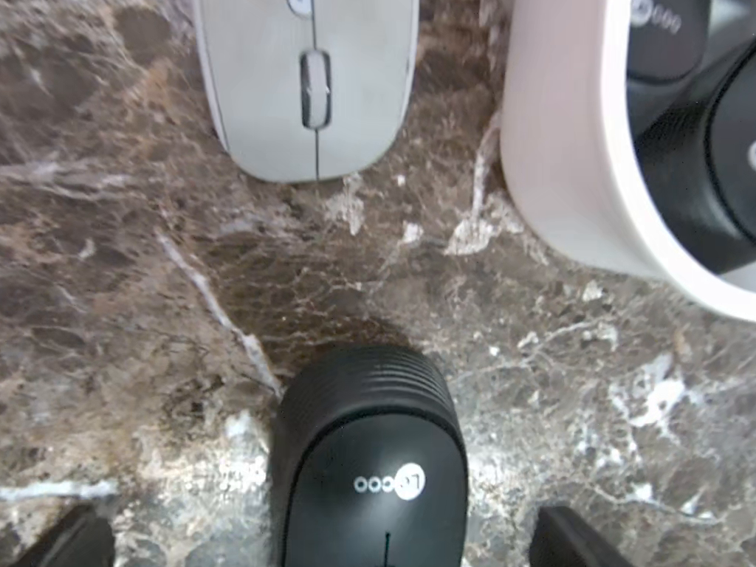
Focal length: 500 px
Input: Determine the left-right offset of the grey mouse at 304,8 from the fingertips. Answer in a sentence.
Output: The lateral move that lines the hand up with the grey mouse at 304,8 is 4 millimeters left.
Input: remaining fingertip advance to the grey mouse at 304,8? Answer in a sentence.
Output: Looking down the gripper's axis, the fingertips are behind the grey mouse at 304,8 by 75 millimeters.
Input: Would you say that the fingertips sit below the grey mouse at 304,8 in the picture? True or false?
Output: True.
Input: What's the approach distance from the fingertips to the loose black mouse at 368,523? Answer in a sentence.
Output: Moving straight along its axis, the tool tip reaches the level of the loose black mouse at 368,523 after 27 millimeters.
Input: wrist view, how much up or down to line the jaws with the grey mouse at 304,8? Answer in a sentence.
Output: In the gripper's frame, the grey mouse at 304,8 sits relative to its pointing line, up or down, at 83 millimeters up.
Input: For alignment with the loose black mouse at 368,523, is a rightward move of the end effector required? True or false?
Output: True.
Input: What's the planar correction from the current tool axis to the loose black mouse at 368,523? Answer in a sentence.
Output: To center the loose black mouse at 368,523 on the tool axis, the gripper moves 13 millimeters right and 35 millimeters down.
